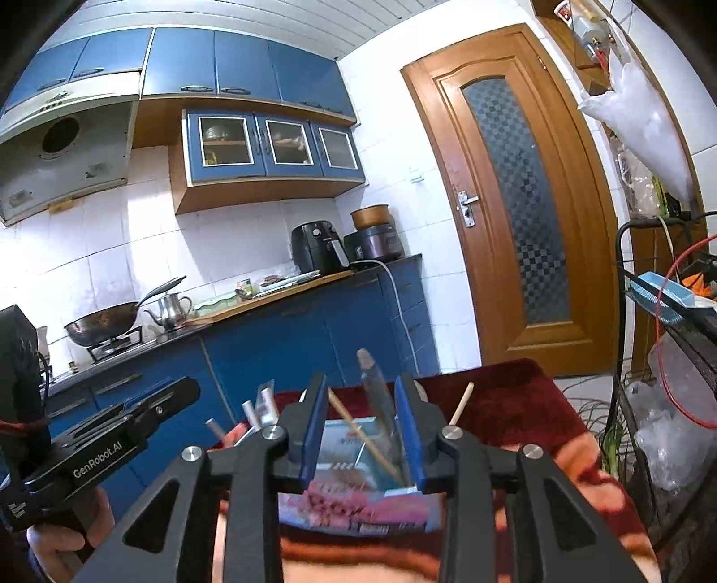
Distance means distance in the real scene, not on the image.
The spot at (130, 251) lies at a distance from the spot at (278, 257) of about 32 inches.
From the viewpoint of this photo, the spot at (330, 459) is 10 inches away.
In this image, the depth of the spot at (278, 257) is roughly 57 inches.
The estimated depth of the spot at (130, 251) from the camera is 35 inches.
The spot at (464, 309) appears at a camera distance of 58 inches.
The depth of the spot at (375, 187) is 62 inches.
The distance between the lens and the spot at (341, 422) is 10 inches.
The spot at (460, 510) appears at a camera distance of 2 inches.
